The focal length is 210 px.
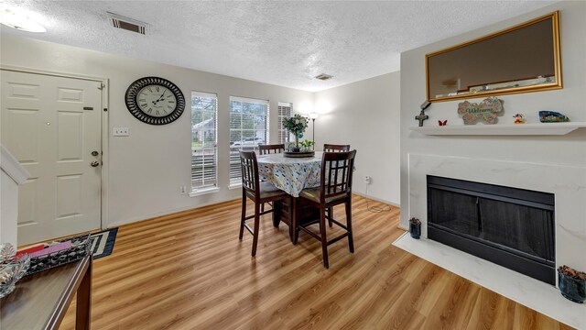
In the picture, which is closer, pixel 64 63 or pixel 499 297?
pixel 499 297

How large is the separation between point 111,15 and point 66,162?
1.88 metres

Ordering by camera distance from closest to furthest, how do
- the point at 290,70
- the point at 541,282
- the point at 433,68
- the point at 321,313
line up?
the point at 321,313, the point at 541,282, the point at 433,68, the point at 290,70

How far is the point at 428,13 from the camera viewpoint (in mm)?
1865

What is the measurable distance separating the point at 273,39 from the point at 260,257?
234 cm

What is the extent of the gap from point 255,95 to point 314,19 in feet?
7.61

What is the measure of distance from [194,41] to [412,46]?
8.37 feet

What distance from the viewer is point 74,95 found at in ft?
8.54

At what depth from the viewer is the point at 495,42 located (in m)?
2.00

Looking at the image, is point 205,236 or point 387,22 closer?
point 387,22

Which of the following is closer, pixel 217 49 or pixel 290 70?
pixel 217 49

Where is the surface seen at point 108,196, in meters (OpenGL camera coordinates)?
(-2.48, -0.43, -2.84)

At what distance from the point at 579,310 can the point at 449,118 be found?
1.76 meters

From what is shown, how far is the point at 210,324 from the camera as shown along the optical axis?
140 cm

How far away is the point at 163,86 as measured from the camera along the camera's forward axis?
10.3ft

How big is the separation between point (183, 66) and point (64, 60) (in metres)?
1.31

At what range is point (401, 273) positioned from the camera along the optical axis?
6.27 ft

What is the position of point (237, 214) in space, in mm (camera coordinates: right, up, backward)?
(-854, -769, -3252)

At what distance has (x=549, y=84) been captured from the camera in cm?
172

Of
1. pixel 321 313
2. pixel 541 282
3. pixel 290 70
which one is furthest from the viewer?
pixel 290 70

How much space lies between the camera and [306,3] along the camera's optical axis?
173 cm

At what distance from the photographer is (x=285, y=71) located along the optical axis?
3434 millimetres

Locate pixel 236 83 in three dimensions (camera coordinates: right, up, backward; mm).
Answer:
(-1023, 1473, -3834)
